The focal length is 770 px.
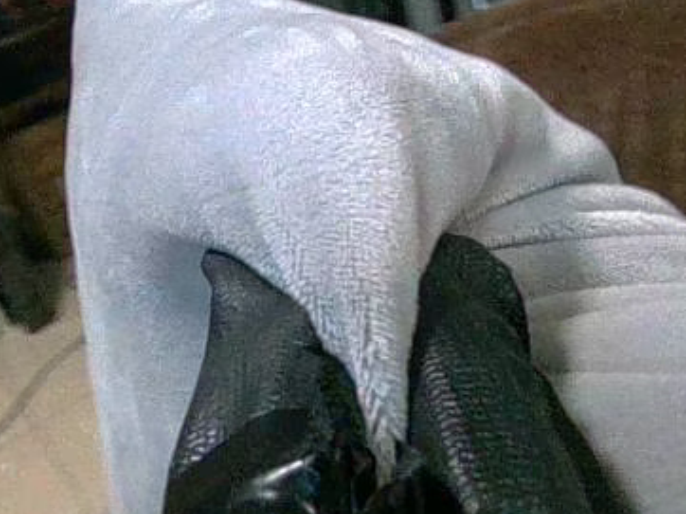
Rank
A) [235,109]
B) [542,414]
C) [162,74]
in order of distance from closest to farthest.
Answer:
[542,414]
[235,109]
[162,74]

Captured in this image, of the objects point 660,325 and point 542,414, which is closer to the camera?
point 542,414

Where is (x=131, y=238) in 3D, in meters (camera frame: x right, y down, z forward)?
(-0.031, -0.003, 0.110)

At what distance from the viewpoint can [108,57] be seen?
145mm

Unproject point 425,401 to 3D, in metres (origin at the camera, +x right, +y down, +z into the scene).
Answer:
(0.006, 0.011, 0.063)

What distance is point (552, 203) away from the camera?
13.0cm

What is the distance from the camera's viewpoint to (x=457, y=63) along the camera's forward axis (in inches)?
4.43

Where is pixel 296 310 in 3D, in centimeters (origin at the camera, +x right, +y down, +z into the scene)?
(-0.4, 0.5, 6.9)

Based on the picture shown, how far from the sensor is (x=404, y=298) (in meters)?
0.067

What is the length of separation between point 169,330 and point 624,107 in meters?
0.614

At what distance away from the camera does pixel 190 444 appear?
0.209ft

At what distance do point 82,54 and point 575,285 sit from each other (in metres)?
0.116

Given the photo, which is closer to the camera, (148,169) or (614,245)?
(148,169)

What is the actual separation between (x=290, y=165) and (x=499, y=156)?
0.175 feet

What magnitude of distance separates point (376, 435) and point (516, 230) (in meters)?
0.065

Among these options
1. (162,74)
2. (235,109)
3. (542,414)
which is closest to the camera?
(542,414)

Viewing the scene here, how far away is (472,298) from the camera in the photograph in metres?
0.070

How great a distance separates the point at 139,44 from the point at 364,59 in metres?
0.068

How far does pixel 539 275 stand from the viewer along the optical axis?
4.60 inches

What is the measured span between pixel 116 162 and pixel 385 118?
55 mm

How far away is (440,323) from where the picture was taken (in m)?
0.067

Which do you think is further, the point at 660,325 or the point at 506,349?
the point at 660,325

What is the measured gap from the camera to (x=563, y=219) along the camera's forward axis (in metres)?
0.128
